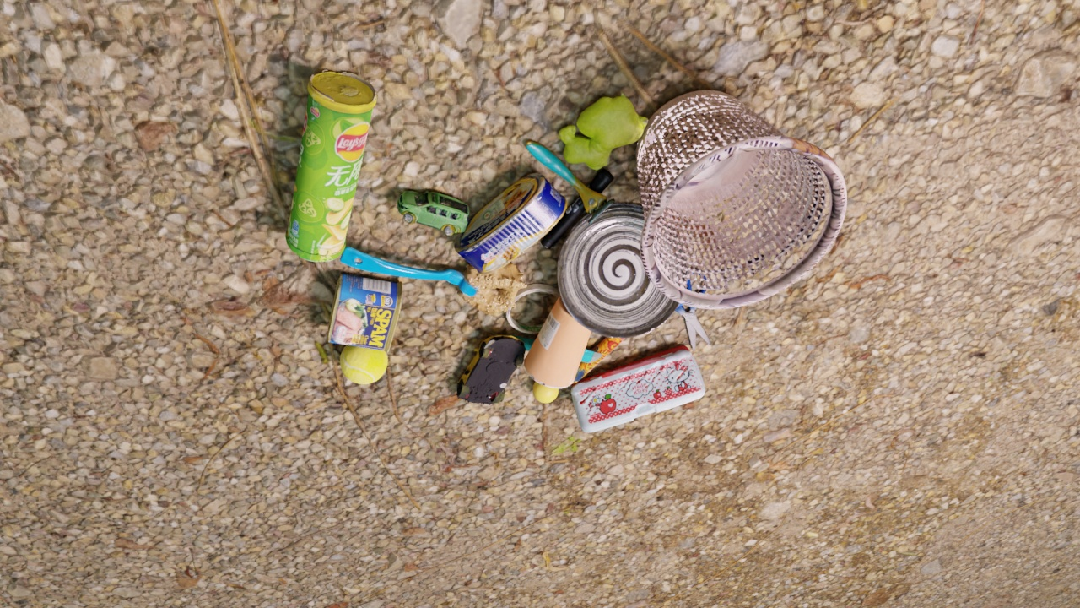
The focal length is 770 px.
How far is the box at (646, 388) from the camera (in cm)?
120.7
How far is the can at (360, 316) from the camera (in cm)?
103.4
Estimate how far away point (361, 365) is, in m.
1.054
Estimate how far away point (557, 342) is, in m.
1.046
